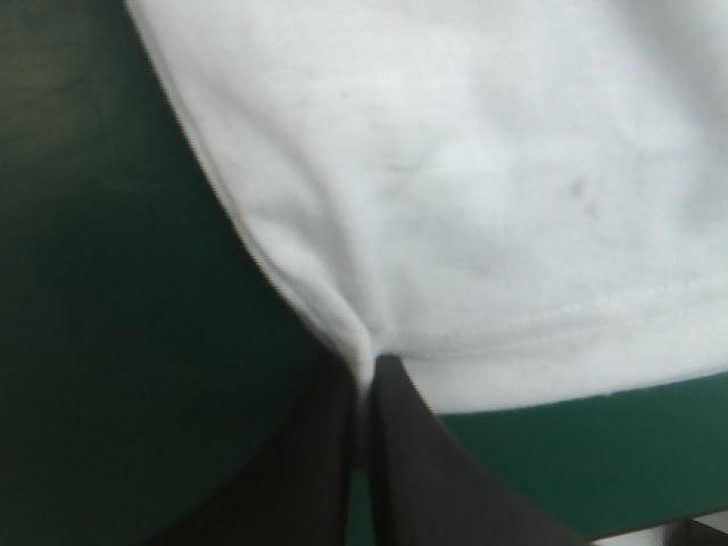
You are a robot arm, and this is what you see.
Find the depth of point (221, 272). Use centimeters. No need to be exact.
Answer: Close to 10 cm.
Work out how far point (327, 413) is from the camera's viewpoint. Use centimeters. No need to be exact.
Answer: The depth is 9 cm.
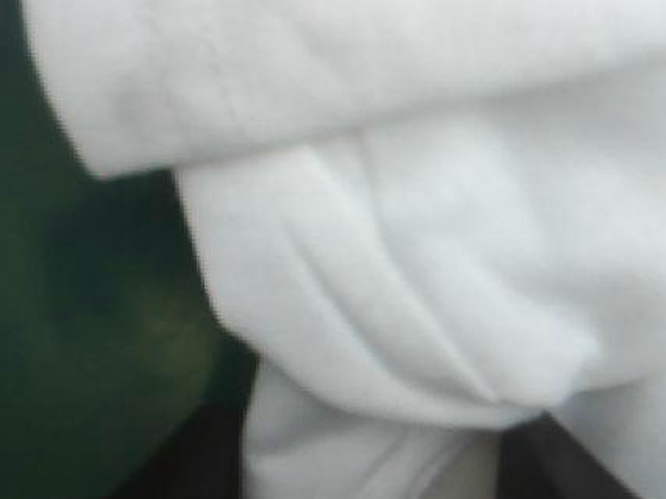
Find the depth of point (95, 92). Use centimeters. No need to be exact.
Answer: Close to 7 cm.
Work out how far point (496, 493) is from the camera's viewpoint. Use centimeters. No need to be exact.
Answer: The depth is 12 cm.
